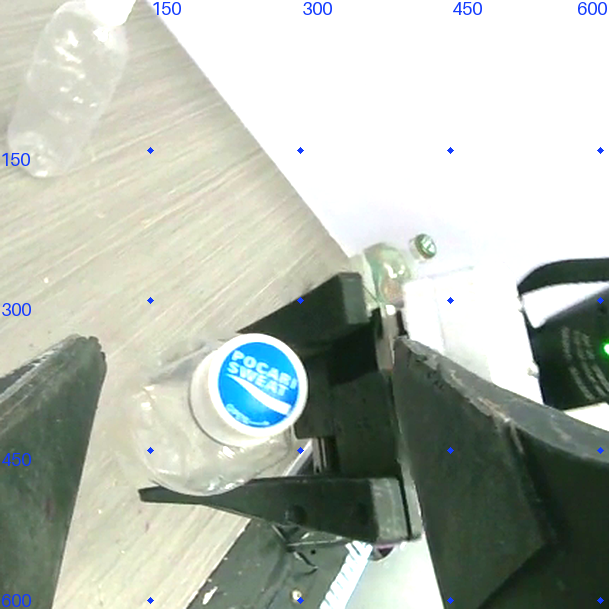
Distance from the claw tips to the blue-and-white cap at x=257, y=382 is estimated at 1.1 cm.
